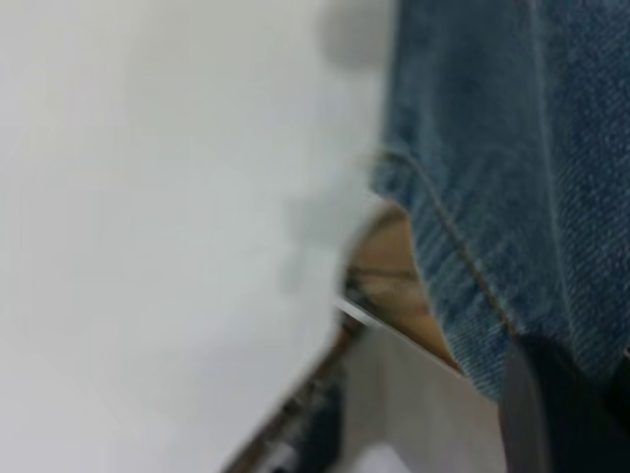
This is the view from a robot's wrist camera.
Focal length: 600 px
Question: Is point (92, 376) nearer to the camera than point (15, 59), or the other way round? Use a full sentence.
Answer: When point (15, 59) and point (92, 376) are compared by distance to the camera, the closer is point (15, 59).

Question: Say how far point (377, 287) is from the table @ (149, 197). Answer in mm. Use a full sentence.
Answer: The Euclidean distance from point (377, 287) to the table @ (149, 197) measures 122 millimetres.

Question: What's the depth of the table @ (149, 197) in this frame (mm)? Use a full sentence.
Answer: From where the picture was taken, the table @ (149, 197) is about 301 millimetres away.

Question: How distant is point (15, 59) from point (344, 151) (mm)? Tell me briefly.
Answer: The 3D distance between point (344, 151) and point (15, 59) comes to 163 millimetres.

